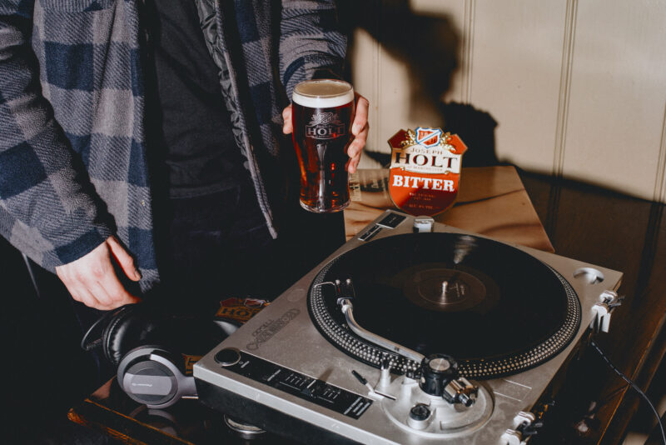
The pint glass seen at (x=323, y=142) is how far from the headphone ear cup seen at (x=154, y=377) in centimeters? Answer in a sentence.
The vector from the headphone ear cup seen at (x=154, y=377) to the pint glass seen at (x=323, y=142) has a length of 36.0 cm.
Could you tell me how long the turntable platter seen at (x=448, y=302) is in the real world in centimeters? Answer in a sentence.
End to end, the turntable platter seen at (x=448, y=302) spans about 28.8 cm.
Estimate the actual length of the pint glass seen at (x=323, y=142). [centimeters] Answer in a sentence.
The estimate for the length of the pint glass seen at (x=323, y=142) is 16.3 cm.
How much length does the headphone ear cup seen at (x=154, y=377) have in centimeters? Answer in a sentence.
The actual length of the headphone ear cup seen at (x=154, y=377) is close to 8.6 cm.
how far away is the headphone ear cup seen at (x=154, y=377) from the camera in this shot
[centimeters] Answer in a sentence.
Judging by eye, the headphone ear cup seen at (x=154, y=377) is 97.8 cm from the camera.
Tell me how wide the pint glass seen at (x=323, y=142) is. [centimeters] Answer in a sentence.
A grasp on the pint glass seen at (x=323, y=142) requires a jaw opening of about 6.9 cm.
